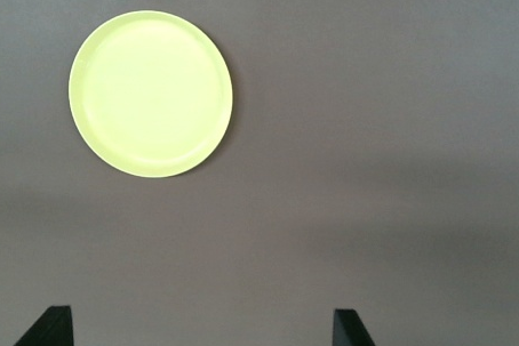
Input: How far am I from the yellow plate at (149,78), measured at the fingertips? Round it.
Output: 38 cm
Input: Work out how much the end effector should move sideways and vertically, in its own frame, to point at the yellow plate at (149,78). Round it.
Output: left: 9 cm, up: 11 cm
